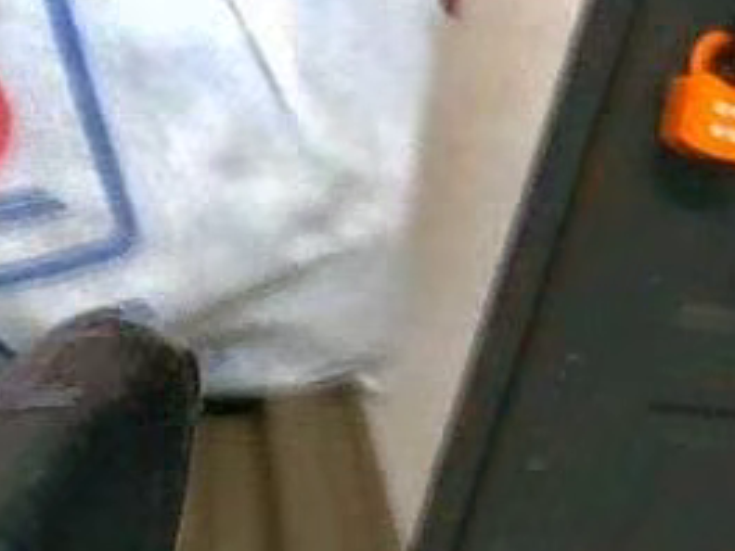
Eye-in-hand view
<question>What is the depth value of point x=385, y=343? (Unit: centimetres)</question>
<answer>Close to 37.3 cm.</answer>
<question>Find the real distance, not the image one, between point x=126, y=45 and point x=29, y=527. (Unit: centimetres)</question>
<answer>Just about 26.1 cm.</answer>
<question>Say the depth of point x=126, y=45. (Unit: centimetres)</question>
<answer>The camera is 31.4 cm from point x=126, y=45.</answer>
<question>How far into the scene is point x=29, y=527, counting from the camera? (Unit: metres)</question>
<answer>Depth: 0.068 m.</answer>
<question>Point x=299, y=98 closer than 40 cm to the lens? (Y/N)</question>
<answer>Y</answer>
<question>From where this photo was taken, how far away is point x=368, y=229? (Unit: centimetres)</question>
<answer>Around 34.9 cm.</answer>
